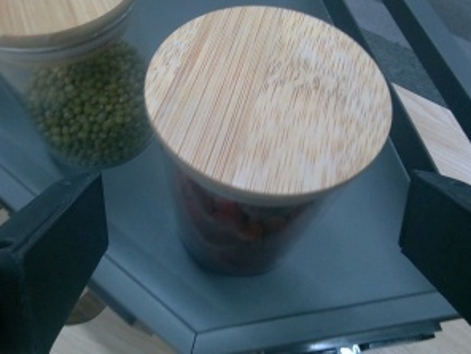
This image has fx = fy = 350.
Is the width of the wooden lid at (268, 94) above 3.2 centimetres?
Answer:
yep
